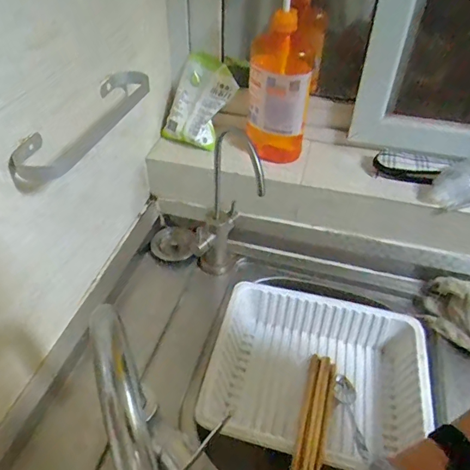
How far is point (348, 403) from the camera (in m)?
0.580
